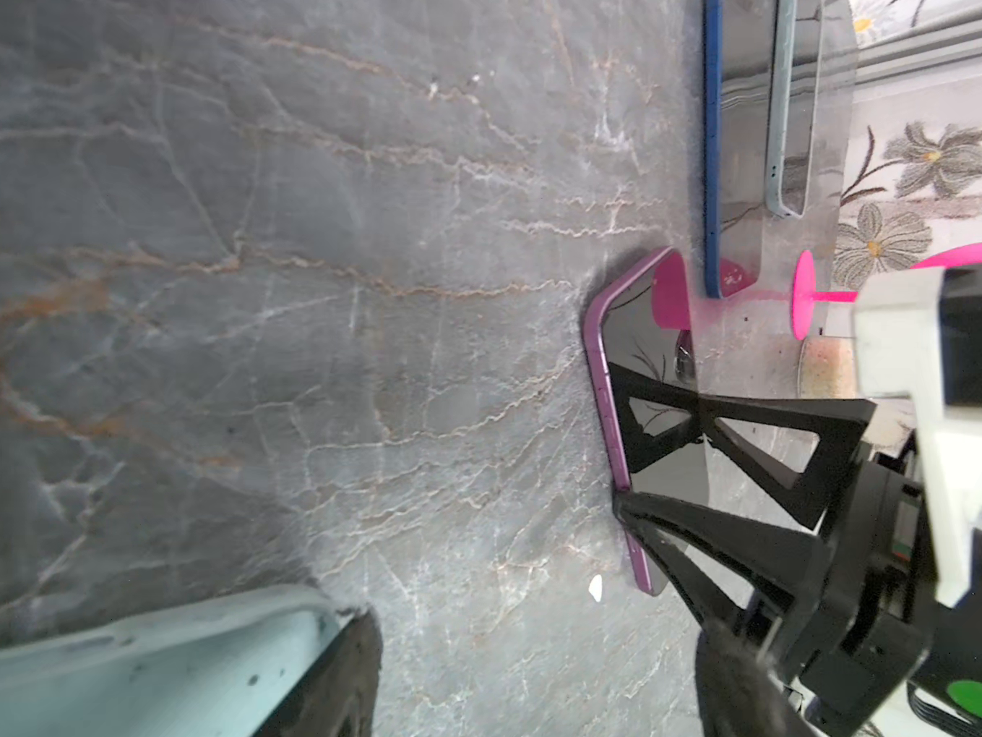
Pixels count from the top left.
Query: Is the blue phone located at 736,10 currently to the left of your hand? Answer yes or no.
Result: No.
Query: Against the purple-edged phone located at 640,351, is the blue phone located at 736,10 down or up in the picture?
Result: up
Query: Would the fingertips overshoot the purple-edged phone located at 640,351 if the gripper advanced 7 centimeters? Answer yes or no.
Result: No.
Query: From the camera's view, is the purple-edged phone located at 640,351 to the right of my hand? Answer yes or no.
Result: Yes.
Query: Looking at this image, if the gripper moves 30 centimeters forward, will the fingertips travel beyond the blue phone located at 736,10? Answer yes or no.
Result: Yes.
